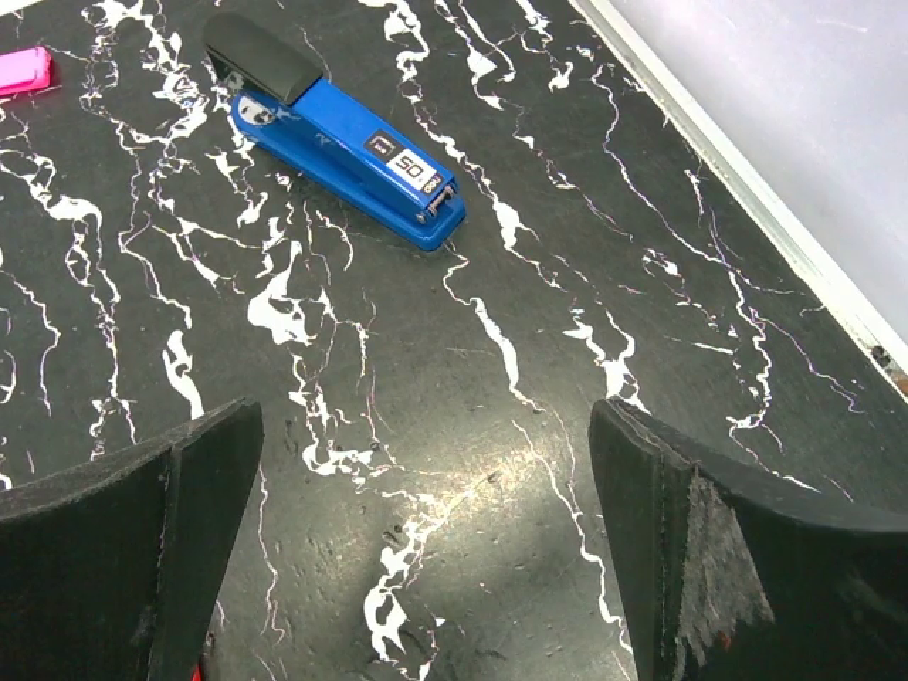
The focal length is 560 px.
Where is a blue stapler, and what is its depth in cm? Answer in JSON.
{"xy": [342, 135], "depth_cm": 25.8}
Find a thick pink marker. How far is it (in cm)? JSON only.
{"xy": [21, 68], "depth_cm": 33.4}
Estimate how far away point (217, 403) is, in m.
0.262
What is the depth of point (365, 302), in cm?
27.6
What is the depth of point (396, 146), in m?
0.259
